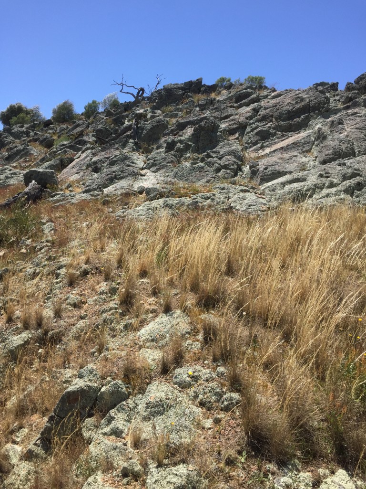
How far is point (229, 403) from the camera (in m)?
2.941
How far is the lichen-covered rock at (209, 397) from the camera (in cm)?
307.0
